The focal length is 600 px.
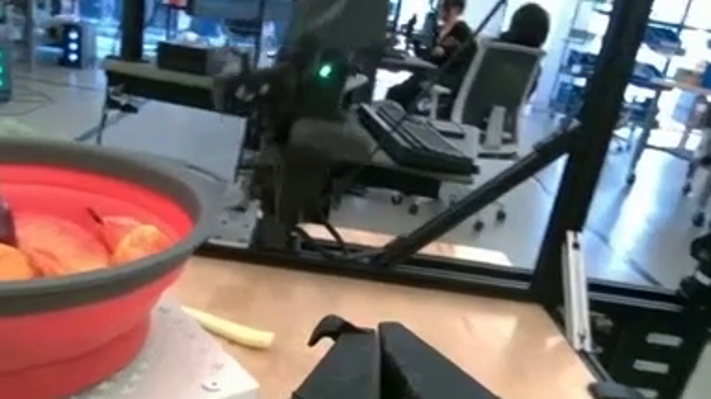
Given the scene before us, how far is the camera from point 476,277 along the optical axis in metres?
0.814

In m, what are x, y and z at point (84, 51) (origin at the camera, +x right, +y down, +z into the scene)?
(-2.573, -1.403, 5.605)

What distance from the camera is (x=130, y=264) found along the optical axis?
0.729 ft

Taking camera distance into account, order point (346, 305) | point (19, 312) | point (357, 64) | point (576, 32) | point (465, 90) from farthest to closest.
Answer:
1. point (576, 32)
2. point (465, 90)
3. point (346, 305)
4. point (357, 64)
5. point (19, 312)

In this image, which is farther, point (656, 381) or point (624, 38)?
point (656, 381)

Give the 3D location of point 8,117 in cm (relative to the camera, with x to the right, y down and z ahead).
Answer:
(-247.7, -58.3, 414.9)

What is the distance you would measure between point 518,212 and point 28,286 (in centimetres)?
364.2

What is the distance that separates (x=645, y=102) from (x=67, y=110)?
4733 mm

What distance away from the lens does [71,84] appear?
5324mm

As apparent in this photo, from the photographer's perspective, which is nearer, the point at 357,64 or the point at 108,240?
the point at 108,240

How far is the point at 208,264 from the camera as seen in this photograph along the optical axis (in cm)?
73.4

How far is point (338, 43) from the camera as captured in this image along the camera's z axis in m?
0.463

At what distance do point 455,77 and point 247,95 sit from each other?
3.230m

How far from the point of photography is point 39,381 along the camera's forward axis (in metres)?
0.235

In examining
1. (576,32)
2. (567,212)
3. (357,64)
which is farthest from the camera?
(576,32)

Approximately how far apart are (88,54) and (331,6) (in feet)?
19.365

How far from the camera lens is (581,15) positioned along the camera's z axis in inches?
196.20

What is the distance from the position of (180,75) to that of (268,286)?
0.639 meters

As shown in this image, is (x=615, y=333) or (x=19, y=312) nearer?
(x=19, y=312)

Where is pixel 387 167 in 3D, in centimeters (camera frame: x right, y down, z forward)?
(5.6, -5.8, 114.5)

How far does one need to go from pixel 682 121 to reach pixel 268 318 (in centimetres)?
555.5

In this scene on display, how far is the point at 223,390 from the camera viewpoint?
292 millimetres

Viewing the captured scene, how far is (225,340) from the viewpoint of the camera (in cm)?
58.1
